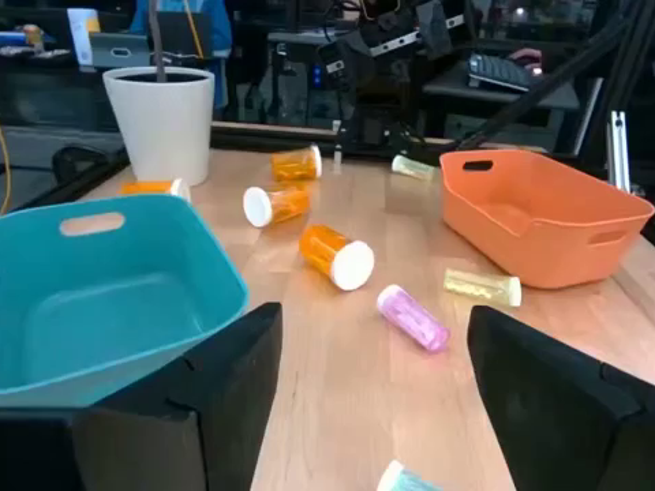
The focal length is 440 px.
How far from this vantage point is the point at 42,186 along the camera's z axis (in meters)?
2.503

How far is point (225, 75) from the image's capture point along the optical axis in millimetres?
3004

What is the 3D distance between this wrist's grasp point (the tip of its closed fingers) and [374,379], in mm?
232

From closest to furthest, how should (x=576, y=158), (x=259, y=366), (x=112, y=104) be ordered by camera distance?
1. (x=259, y=366)
2. (x=112, y=104)
3. (x=576, y=158)

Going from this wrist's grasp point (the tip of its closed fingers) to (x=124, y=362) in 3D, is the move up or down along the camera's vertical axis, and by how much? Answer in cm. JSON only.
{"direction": "down", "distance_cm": 3.5}

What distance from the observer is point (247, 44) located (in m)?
3.087

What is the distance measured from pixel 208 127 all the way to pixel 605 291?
1.730ft

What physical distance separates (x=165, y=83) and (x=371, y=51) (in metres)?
0.253

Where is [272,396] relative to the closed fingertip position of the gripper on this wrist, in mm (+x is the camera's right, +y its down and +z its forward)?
(-25, 13, -12)

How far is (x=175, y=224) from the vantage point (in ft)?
1.293

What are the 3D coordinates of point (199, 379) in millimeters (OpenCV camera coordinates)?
(-20, 21, 68)

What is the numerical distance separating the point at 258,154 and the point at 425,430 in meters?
0.590

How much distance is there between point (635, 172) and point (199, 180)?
722 mm

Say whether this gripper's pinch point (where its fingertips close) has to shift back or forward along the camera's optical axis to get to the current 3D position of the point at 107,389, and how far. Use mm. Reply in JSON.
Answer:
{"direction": "forward", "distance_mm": 114}

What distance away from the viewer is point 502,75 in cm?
111.6

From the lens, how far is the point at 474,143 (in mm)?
738

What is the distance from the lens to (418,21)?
21.15 inches

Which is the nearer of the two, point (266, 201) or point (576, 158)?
point (266, 201)

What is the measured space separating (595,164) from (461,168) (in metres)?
0.324

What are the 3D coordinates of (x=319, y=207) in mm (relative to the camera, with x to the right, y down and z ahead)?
(-10, -50, 590)

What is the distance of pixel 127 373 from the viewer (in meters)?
0.218

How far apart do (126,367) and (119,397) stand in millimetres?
170

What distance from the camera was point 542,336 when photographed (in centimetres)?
8.5

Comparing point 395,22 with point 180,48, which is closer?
point 395,22

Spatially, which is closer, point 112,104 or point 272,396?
point 272,396

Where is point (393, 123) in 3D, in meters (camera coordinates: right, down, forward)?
(0.110, -0.202, 0.731)

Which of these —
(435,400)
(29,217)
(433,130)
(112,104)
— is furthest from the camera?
(433,130)
